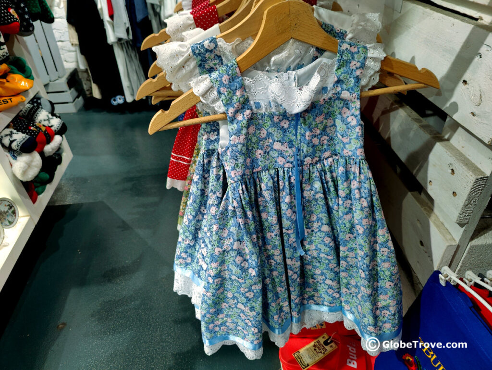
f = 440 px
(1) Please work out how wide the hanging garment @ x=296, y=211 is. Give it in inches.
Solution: 13.7
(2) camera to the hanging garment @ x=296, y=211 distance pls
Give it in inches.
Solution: 30.8
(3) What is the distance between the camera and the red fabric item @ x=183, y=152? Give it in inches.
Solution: 40.4
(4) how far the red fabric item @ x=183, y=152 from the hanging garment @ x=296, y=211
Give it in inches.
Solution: 14.2
